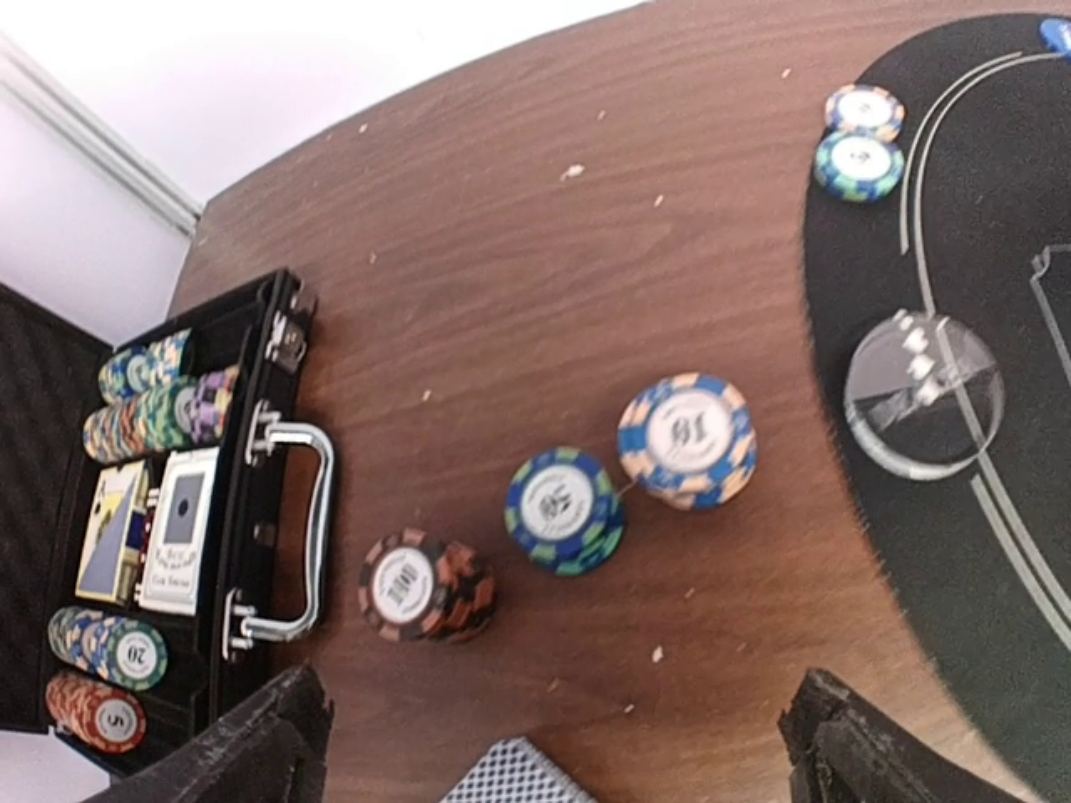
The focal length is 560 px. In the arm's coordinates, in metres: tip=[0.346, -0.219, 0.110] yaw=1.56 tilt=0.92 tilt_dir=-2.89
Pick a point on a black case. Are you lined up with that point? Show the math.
Black case: pixel (255, 327)
Spot straight below the gripper: (647, 690)
Gap right in the image ≈ -0.189 m
Gap up in the image ≈ 0.168 m
Image right, in the arm's axes = (cos(yaw), sin(yaw)) = (cos(1.56), sin(1.56)) = (0.011, 1.000)
Image up, in the arm's axes = (-sin(yaw), cos(yaw)) = (-1.000, 0.011)
Move = gap right × image right + gap up × image up = -0.189 × (0.011, 1.000) + 0.168 × (-1.000, 0.011) = (-0.170, -0.187) m
Target = tip + move = (0.346, -0.219) + (-0.170, -0.187) = (0.176, -0.406) m
Distance to move = √((-0.170)² + (-0.187)²) = 0.253 m
Lined up (within 0.02 m)? 0.253 ≥ 0.02, so no
